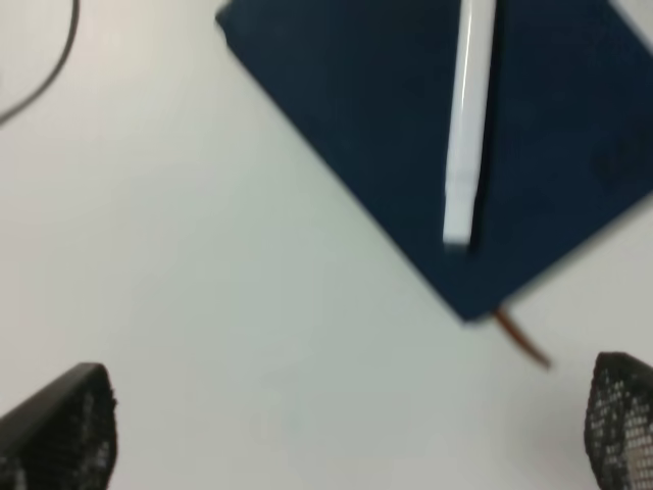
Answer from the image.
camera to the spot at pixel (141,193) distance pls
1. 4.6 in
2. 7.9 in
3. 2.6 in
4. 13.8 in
4.

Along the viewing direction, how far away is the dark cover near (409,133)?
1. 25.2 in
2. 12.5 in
2.

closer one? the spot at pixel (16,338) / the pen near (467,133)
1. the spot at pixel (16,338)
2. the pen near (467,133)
2.

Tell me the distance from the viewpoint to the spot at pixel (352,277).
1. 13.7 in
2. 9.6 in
1.

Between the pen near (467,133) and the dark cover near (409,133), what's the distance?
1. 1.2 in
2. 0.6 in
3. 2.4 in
1.

